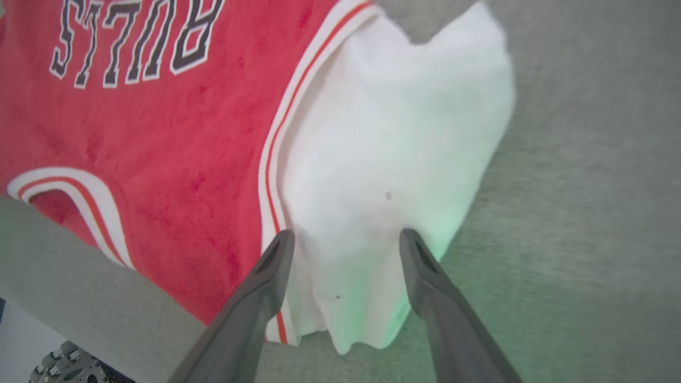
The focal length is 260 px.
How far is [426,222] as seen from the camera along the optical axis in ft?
0.338

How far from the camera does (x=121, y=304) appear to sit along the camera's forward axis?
0.157m

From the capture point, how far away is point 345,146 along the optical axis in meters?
0.109

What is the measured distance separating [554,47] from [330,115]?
0.088 meters

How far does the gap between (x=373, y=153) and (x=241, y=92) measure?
76 millimetres

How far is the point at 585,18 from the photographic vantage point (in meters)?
0.093

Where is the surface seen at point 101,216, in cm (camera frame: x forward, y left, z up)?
(15.6, 14.5, -1.6)

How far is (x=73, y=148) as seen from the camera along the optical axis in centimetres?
16.6

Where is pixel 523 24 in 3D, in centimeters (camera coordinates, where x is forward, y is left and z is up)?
(9.8, -7.1, 6.4)

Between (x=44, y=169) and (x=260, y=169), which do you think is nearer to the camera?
(x=260, y=169)

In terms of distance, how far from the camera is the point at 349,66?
0.354ft

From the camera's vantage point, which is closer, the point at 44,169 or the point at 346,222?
the point at 346,222

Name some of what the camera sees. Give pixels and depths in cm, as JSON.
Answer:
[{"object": "sleeve", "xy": [394, 133], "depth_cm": 10.5}]

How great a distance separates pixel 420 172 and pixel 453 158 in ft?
0.043

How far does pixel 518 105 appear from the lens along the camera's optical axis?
0.320 feet

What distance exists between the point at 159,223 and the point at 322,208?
94 millimetres

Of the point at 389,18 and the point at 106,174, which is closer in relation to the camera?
the point at 389,18

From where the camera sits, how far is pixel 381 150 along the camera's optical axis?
10.5 centimetres
